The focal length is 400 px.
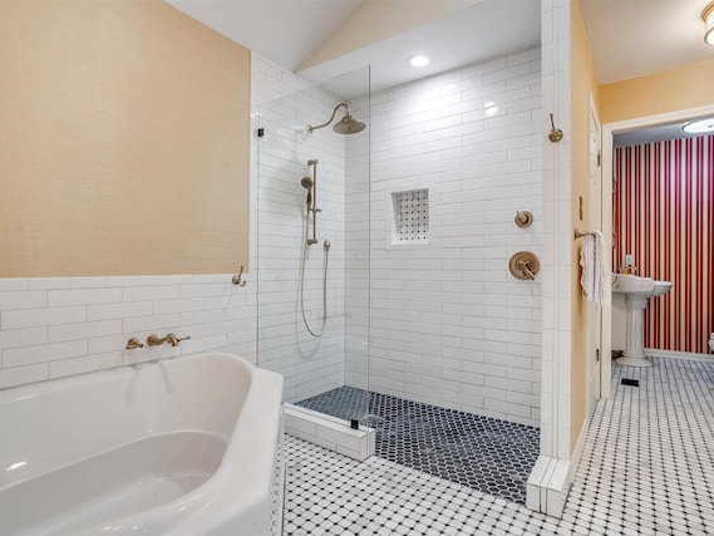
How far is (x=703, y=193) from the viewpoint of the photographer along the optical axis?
447 centimetres

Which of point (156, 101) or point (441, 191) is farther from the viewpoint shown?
point (441, 191)

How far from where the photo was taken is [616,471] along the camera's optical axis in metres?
2.11

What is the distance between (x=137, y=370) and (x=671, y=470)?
9.21 feet

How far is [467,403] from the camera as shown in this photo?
117 inches

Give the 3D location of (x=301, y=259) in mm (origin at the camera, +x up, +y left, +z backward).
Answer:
(62, 391, -2822)

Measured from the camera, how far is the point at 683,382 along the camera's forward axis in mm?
3690

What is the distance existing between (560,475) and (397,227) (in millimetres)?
2082

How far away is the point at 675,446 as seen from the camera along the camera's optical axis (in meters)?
2.38

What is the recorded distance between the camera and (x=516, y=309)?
277 centimetres

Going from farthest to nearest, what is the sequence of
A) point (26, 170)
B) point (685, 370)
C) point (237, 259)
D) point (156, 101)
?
point (685, 370) → point (237, 259) → point (156, 101) → point (26, 170)

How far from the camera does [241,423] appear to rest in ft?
4.26

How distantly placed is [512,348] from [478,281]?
0.52 meters

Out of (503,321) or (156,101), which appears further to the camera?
(503,321)

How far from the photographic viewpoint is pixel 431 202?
10.3 feet

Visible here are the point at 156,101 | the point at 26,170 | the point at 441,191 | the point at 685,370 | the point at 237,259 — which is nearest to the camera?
the point at 26,170

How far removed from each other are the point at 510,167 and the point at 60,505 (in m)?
3.01

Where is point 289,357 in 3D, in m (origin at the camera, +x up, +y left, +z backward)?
(-0.63, 0.48, -2.80)

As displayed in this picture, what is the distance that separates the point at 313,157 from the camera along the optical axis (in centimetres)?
279

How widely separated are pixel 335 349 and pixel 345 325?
18cm

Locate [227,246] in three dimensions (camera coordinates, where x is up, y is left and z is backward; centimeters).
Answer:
(14, 82, -253)

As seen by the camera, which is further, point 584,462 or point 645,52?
point 645,52

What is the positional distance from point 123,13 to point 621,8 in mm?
2783
